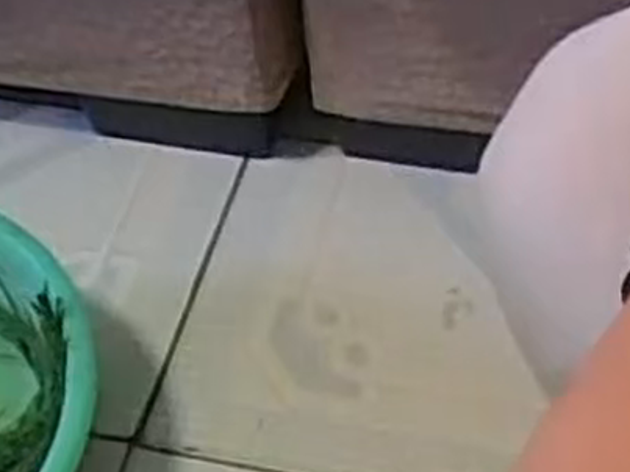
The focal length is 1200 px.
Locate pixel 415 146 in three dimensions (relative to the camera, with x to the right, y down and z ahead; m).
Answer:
(0.076, -0.067, 0.920)

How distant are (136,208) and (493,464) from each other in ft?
1.117

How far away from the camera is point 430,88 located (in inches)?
33.55

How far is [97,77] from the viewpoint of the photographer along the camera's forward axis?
2.972 ft

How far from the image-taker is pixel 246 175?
950mm

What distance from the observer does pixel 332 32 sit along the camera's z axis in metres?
0.843

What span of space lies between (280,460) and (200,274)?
0.170 m

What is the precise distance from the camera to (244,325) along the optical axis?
34.24 inches

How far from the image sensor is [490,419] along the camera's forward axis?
79.6 centimetres

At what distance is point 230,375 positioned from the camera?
836 millimetres

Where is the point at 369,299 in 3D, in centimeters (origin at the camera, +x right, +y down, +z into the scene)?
(4.0, 4.7, 87.2)

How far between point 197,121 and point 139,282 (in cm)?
13.6

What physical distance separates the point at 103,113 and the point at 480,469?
425 mm

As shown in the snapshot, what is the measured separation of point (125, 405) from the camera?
82.6cm

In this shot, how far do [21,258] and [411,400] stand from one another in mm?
276

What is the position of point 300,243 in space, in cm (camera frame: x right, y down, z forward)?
(-1.0, 0.6, 90.8)

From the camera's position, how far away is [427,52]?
2.703 ft

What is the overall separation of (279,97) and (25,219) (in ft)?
0.696
